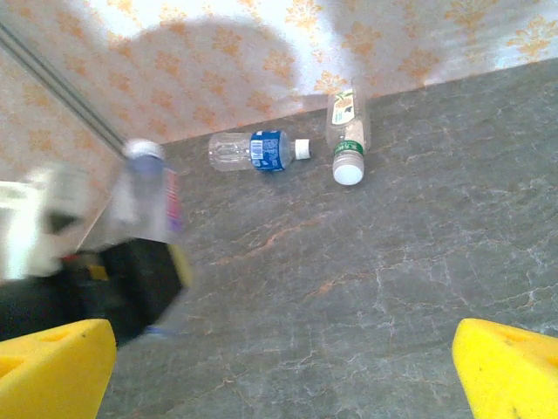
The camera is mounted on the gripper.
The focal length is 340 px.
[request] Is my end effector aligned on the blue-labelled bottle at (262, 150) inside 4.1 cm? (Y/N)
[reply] N
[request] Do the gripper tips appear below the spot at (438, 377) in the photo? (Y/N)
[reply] N
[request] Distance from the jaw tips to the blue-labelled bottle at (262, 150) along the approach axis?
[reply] 43.4 cm
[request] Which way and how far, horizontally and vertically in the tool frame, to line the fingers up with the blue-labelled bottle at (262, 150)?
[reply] left: 3.0 cm / down: 7.8 cm
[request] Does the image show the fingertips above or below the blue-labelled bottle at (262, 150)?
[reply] below
